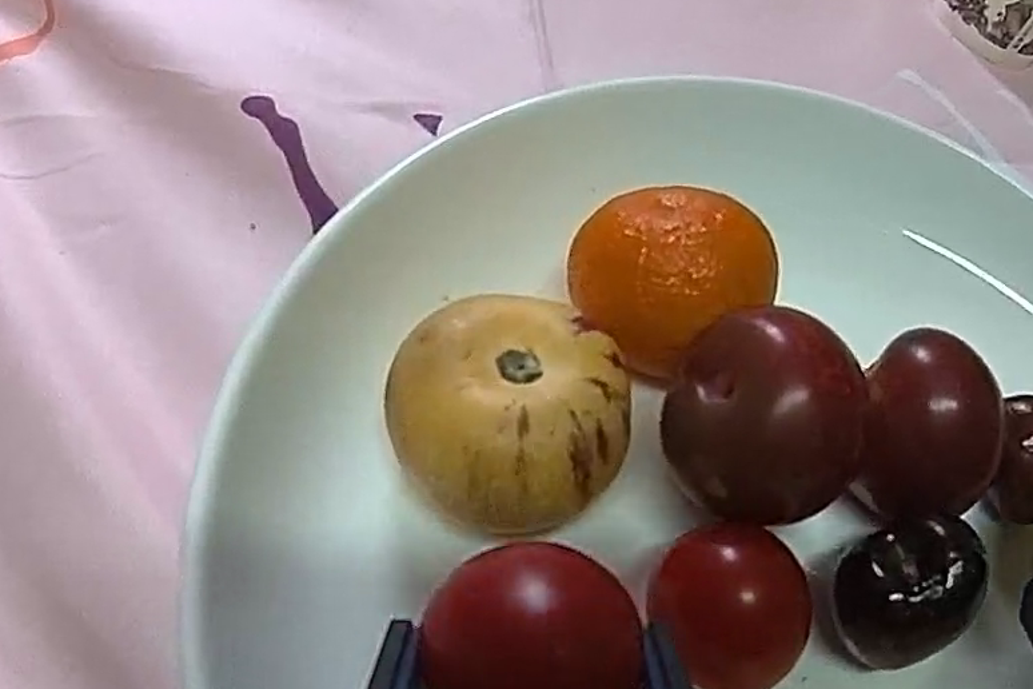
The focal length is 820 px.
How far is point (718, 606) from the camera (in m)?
0.133
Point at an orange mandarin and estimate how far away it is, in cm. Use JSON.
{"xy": [670, 274], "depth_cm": 15.9}
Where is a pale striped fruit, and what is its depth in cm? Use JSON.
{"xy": [510, 410], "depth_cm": 14.0}
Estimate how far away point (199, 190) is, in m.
0.206
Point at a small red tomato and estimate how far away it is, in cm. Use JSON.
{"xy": [728, 608], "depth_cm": 13.3}
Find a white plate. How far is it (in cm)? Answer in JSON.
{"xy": [994, 200], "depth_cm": 19.9}
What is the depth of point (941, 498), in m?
0.148
